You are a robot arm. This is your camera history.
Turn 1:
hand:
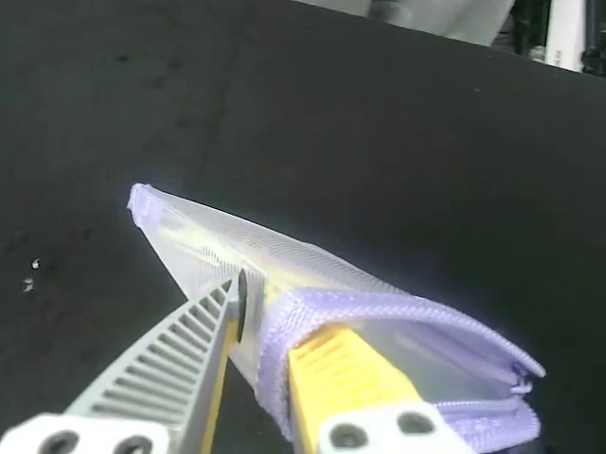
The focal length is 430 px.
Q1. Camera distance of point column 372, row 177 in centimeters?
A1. About 30.7 centimetres.

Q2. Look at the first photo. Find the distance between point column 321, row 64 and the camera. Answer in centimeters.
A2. About 31.2 centimetres.

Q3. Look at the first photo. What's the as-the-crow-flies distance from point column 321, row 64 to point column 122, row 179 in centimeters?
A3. About 16.1 centimetres.

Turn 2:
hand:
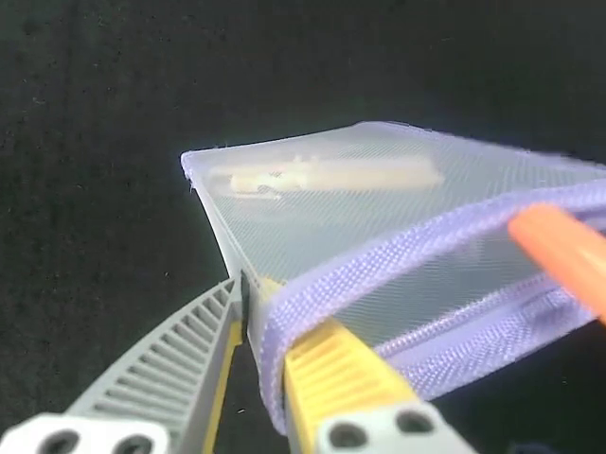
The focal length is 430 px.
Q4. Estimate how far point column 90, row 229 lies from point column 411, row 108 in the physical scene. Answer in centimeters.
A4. About 23.1 centimetres.

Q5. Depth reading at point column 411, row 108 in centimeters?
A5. About 30.4 centimetres.

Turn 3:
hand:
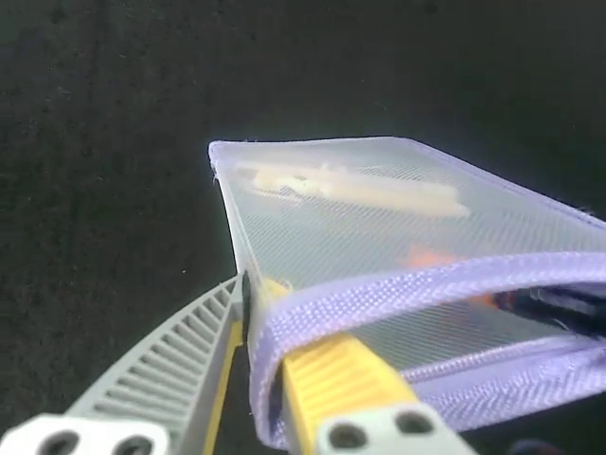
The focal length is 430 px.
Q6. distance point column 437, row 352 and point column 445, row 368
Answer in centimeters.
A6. About 0.6 centimetres.

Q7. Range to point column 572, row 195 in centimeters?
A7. About 30.3 centimetres.

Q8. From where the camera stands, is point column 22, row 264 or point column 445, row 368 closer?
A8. Point column 445, row 368.

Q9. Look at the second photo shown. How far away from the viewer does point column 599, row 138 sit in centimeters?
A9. About 32.0 centimetres.

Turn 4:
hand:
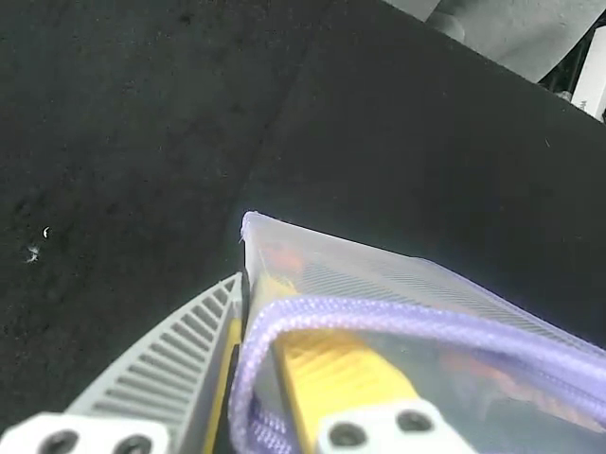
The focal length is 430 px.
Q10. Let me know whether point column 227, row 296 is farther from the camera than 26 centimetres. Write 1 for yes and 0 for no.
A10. 0

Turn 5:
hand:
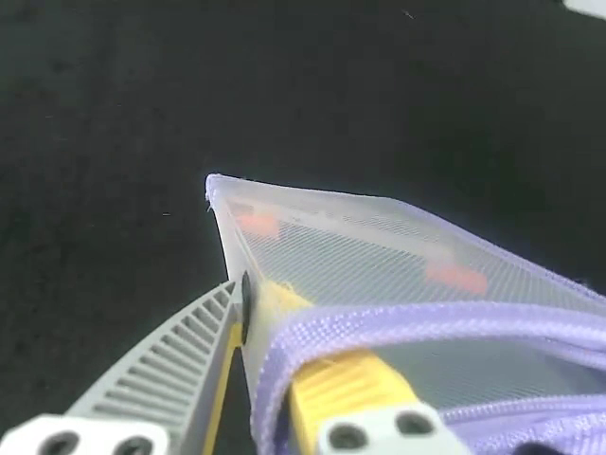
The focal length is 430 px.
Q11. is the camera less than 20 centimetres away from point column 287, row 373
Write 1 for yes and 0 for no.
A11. 1

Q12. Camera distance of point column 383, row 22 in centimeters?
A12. About 31.7 centimetres.

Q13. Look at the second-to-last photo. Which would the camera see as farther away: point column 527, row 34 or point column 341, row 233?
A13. Point column 527, row 34.

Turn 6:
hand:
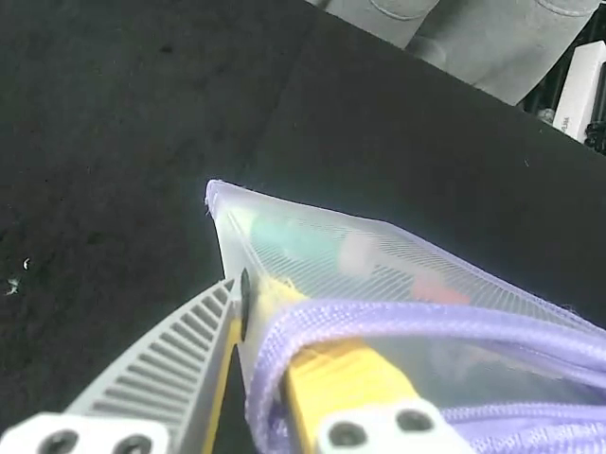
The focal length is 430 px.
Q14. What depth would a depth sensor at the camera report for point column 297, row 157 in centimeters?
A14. About 30.7 centimetres.

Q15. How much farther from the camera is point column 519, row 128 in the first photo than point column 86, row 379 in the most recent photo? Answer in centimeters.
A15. 6.2 centimetres.

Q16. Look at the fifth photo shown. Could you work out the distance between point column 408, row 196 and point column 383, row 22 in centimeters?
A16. About 12.9 centimetres.

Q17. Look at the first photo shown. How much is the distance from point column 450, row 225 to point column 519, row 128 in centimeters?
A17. About 9.1 centimetres.

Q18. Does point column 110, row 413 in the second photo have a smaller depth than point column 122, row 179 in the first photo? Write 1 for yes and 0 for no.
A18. 1

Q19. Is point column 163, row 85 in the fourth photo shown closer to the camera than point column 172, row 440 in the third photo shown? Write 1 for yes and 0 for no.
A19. 0

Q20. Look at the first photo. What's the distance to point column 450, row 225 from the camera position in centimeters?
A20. About 30.9 centimetres.

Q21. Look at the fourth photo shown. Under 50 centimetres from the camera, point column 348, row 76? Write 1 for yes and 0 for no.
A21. 1

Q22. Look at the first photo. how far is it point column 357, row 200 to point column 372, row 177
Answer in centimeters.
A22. About 2.0 centimetres.

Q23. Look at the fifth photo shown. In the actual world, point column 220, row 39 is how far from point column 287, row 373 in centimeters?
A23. About 26.5 centimetres.

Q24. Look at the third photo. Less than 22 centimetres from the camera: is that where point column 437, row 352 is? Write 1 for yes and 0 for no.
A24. 1

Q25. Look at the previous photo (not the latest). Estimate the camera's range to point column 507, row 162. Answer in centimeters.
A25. About 32.2 centimetres.

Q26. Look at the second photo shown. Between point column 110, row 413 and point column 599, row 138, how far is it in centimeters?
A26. About 36.9 centimetres.

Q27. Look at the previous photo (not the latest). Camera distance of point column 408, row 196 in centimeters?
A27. About 30.9 centimetres.

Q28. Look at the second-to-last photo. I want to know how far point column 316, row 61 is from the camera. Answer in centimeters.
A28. About 30.7 centimetres.

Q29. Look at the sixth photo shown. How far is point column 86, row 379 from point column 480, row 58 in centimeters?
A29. About 63.4 centimetres.

